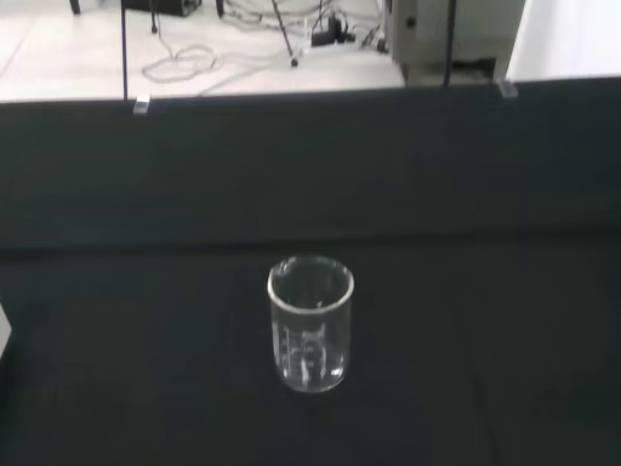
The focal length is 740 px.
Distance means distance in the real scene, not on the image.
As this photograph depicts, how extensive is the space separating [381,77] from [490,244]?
1975 mm

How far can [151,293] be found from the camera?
0.711m

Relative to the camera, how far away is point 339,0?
322.6cm

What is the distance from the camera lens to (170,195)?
835mm

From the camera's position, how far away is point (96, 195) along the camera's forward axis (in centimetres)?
83.3

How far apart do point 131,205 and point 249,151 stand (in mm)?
168

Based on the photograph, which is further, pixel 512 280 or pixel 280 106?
pixel 280 106

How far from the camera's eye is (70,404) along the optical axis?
0.607 metres

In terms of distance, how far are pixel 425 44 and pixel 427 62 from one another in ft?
0.214

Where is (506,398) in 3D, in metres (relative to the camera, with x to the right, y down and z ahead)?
(0.162, 0.138, 0.616)

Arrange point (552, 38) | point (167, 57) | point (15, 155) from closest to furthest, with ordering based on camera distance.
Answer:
point (15, 155) < point (552, 38) < point (167, 57)

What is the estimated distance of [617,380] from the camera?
0.633m

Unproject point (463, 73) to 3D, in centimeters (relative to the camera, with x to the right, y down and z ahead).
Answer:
(47.6, -49.6, 233.3)

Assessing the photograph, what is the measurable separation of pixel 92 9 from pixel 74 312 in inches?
107.45

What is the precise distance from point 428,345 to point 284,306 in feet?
0.546

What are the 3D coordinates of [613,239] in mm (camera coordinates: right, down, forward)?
(315, 7, 782)

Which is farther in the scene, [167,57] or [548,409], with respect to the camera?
[167,57]

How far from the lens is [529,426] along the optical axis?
595mm

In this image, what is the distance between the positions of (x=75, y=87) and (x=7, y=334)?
2103 millimetres

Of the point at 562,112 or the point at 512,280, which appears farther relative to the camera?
the point at 562,112

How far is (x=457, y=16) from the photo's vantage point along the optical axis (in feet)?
7.040

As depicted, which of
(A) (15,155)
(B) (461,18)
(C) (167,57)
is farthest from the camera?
(C) (167,57)

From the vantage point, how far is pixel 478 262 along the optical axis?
0.751 metres
